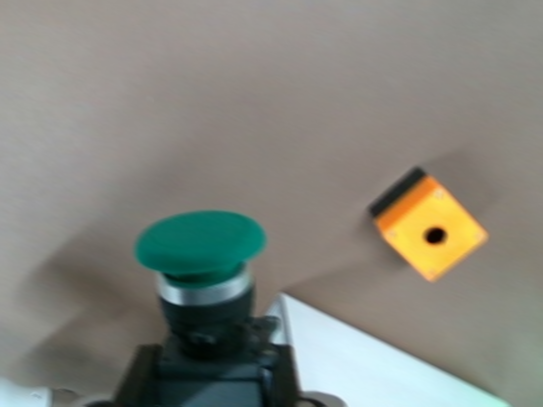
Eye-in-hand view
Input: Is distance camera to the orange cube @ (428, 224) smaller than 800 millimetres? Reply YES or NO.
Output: YES.
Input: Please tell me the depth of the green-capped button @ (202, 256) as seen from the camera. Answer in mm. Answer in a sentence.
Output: The range from the camera to the green-capped button @ (202, 256) is 132 millimetres.
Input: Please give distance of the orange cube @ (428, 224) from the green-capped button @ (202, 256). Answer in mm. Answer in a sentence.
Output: The straight-line distance between the orange cube @ (428, 224) and the green-capped button @ (202, 256) is 379 millimetres.
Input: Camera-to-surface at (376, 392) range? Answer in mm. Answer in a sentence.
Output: The estimated depth of the surface at (376, 392) from the camera is 482 millimetres.
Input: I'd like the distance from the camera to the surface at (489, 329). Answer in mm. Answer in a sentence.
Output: The surface at (489, 329) is at a depth of 607 millimetres.
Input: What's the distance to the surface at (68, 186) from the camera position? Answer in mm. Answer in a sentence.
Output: The estimated depth of the surface at (68, 186) from the camera is 501 millimetres.
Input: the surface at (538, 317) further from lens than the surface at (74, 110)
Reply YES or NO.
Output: YES.
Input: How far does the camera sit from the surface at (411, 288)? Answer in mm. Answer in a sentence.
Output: The surface at (411, 288) lies at roughly 576 millimetres from the camera.
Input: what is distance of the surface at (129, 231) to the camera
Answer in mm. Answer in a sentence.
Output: From the lens, the surface at (129, 231) is about 526 millimetres away.
